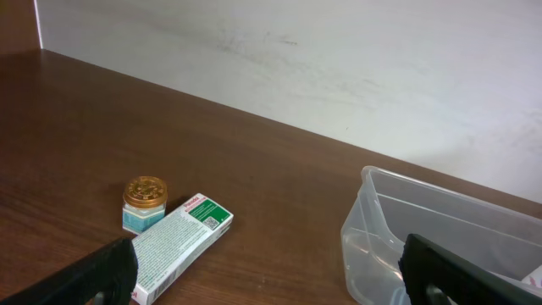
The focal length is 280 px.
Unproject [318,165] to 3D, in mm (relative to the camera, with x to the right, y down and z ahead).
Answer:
(86, 23, 514)

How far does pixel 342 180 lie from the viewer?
49.4 centimetres

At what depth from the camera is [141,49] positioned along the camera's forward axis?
0.60 m

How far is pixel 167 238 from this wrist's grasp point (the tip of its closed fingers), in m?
0.19

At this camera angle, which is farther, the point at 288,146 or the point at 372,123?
the point at 372,123

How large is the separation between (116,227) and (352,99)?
1.652 ft

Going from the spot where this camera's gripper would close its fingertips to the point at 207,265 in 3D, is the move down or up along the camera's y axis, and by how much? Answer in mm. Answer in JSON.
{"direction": "down", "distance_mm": 78}

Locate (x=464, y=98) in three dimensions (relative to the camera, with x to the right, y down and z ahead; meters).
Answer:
(0.406, -0.115, 0.574)

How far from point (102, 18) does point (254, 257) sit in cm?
59.7

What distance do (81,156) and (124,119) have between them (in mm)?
120

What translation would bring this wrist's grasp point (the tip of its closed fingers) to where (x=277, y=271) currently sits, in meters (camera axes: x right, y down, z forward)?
(0.007, 0.092, 0.196)

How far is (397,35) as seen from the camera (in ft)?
1.75

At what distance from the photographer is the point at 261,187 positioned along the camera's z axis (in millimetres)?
408

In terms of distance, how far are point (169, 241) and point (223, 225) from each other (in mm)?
58

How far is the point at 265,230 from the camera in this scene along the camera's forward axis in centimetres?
33.8

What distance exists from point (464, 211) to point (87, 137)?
0.52m

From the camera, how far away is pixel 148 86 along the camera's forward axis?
0.60m

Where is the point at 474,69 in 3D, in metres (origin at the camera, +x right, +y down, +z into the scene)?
(0.407, -0.169, 0.546)

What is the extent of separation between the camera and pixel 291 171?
18.51 inches

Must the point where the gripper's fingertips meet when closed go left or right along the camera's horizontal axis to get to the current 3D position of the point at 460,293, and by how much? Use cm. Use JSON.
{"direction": "right", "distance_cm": 4.8}

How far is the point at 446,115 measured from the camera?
595mm

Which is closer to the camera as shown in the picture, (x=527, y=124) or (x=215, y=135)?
(x=215, y=135)

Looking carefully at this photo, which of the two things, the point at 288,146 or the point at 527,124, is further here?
the point at 527,124

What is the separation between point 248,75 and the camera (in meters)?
0.60

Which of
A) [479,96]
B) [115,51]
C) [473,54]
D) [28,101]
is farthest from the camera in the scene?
[115,51]

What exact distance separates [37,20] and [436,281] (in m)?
0.83

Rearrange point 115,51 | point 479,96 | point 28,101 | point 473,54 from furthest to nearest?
point 115,51, point 479,96, point 473,54, point 28,101
